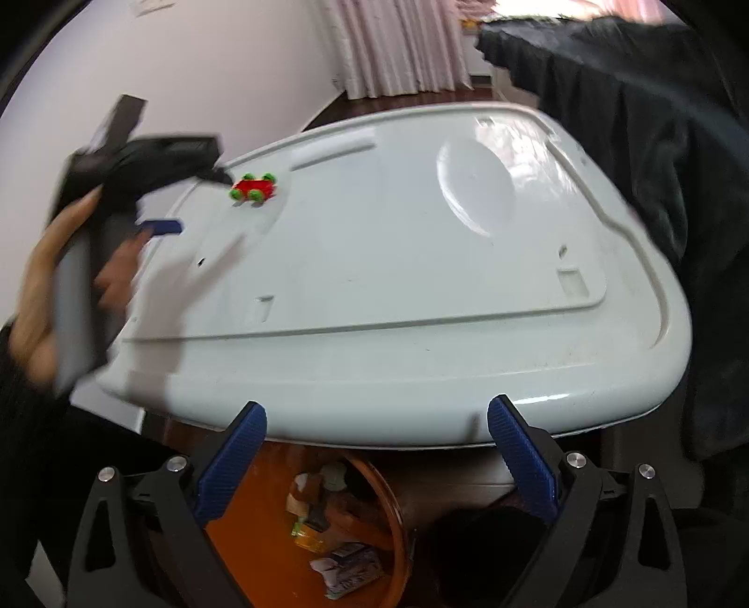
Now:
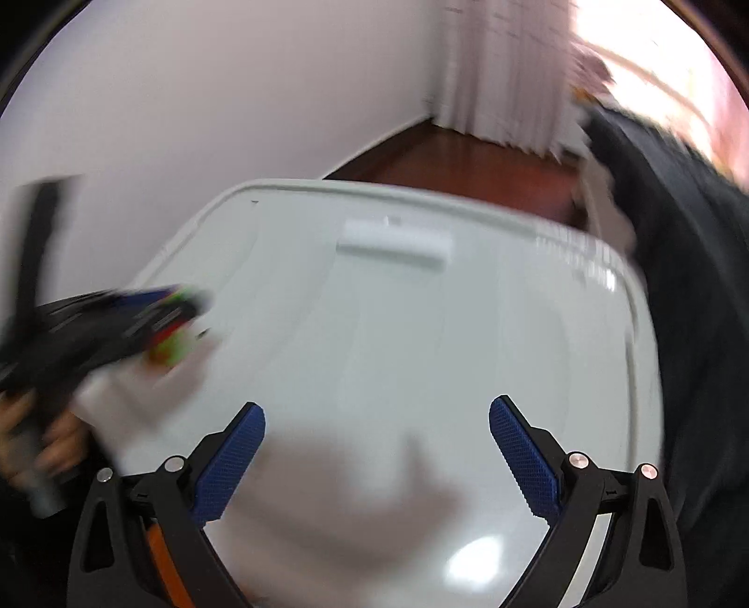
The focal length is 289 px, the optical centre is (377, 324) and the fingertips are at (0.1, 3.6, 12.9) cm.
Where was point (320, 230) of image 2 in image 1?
[274, 167]
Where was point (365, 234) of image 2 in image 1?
[308, 151]
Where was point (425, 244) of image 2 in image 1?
[353, 140]
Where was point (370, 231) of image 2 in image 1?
[310, 148]
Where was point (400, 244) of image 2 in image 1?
[335, 148]
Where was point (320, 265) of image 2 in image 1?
[281, 185]
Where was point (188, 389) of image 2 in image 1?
[196, 298]
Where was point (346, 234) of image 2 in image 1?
[294, 158]
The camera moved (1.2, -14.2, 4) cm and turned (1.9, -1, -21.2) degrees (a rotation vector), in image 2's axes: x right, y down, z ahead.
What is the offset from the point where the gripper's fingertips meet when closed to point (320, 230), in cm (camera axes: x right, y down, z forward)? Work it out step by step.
In image 1: (274, 167)
Lens distortion: too large to triangulate
Depth by eye ≈ 33.5 cm
Right of the camera ≈ -7.0 cm
Down from the camera ≈ -11.5 cm
Offset = (right, down, depth) − fingertips = (-7.0, -11.5, 33.5) − (0.1, 3.6, 12.9) = (-7.1, -15.1, 20.6) cm
Would closing now pinch that exact spot? no
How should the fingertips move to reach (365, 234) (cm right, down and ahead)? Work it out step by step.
In image 1: (308, 151)
Lens distortion: too large to triangulate
Depth by eye ≈ 29.4 cm
Right of the camera ≈ -1.3 cm
Down from the camera ≈ -9.5 cm
Offset = (right, down, depth) − fingertips = (-1.3, -9.5, 29.4) − (0.1, 3.6, 12.9) = (-1.4, -13.1, 16.5) cm
Would closing now pinch that exact spot? no
